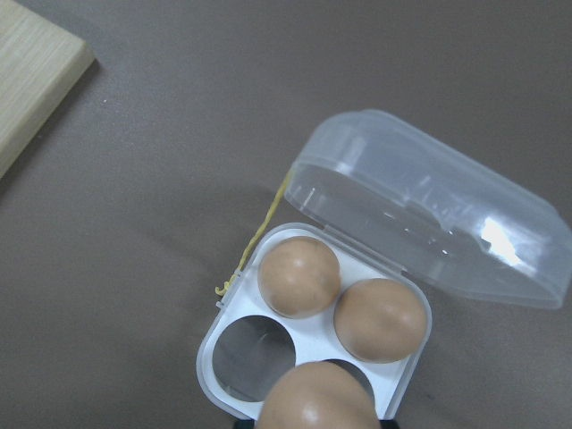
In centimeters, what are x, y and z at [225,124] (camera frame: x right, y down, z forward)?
(-3.9, -6.0, 27.0)

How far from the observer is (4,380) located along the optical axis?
22.4 cm

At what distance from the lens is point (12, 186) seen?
24.7cm

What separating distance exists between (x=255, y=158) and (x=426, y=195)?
0.157 meters

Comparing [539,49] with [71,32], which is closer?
[71,32]

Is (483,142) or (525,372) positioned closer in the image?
(525,372)

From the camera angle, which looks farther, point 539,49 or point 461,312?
point 539,49

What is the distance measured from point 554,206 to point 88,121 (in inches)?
12.29

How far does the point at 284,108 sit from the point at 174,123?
2.84 inches

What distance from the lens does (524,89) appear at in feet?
0.984

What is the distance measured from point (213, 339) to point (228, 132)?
0.130m

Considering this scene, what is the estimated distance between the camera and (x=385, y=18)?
0.986 feet

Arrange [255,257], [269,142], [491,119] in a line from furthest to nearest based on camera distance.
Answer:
[491,119], [269,142], [255,257]

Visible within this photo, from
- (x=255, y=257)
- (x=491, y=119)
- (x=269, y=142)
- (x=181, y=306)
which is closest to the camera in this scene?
(x=255, y=257)

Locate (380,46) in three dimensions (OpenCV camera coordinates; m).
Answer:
(0.067, -0.121, 0.295)

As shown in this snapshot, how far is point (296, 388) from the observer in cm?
13.8

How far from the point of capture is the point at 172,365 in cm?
23.5

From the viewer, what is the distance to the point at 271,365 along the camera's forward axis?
0.237m

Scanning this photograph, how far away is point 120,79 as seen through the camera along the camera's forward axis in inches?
10.58

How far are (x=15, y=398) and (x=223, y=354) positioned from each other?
0.371ft

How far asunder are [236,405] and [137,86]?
0.662 ft

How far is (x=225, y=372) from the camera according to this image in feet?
0.766

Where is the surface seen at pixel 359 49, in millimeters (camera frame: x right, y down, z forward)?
(52, -118, 293)
